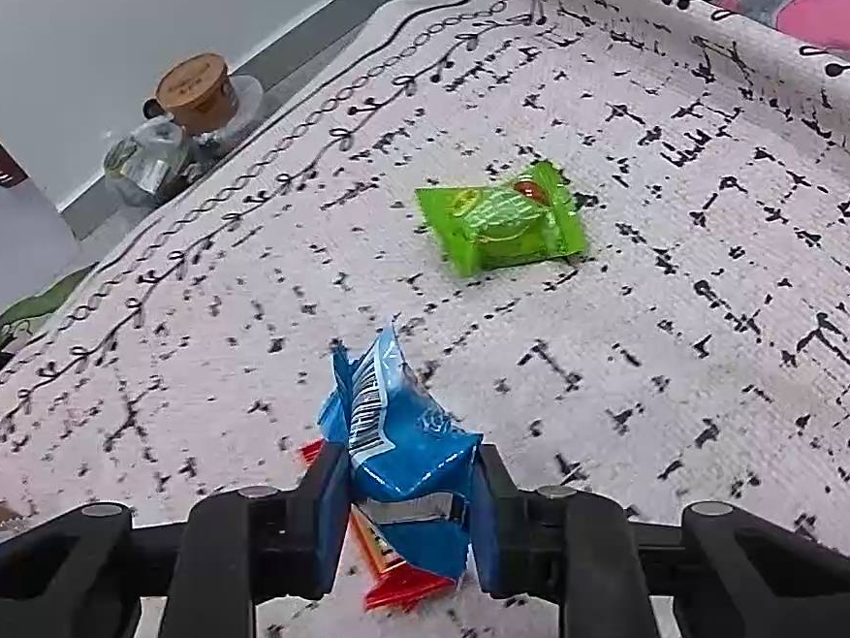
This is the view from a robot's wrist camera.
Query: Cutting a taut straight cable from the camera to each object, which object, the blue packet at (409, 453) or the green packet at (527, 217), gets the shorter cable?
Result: the blue packet
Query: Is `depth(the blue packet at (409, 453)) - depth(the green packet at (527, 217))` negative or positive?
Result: negative
